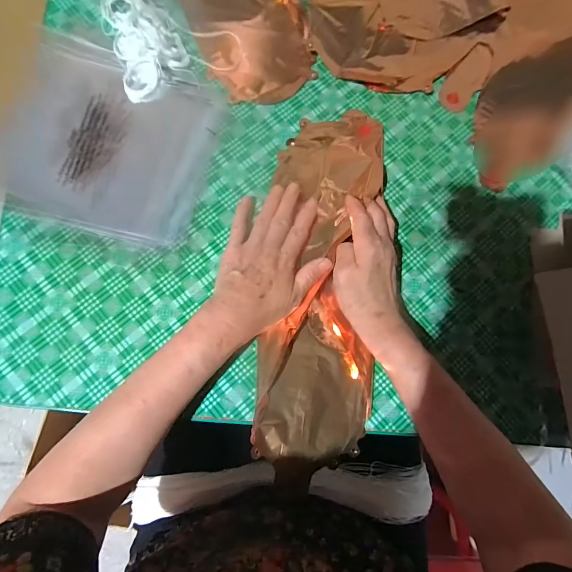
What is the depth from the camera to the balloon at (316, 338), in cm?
38.7
